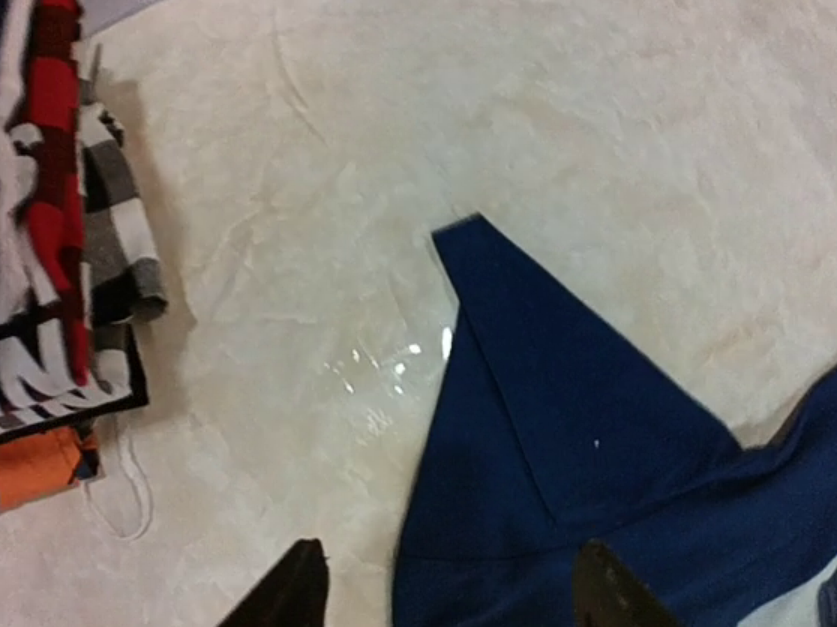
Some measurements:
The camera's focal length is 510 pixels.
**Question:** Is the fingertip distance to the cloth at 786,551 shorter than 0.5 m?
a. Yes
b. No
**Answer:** a

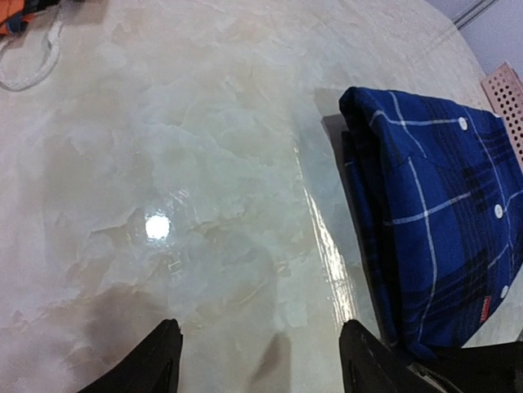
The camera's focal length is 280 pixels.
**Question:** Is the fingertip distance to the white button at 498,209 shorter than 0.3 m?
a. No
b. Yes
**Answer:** b

